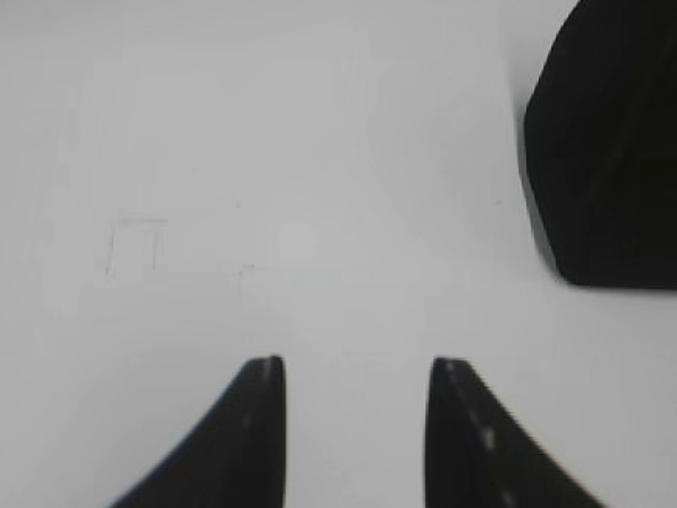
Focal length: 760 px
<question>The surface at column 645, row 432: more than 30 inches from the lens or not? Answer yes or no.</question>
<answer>No</answer>
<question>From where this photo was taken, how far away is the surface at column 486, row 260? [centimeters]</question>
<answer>43.4 centimeters</answer>
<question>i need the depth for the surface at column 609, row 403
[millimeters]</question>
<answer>384 millimeters</answer>
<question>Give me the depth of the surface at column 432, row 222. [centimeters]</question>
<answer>44.8 centimeters</answer>
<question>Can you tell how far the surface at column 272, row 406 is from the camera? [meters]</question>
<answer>0.103 meters</answer>
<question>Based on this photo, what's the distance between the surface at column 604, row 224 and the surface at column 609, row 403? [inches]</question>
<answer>3.6 inches</answer>
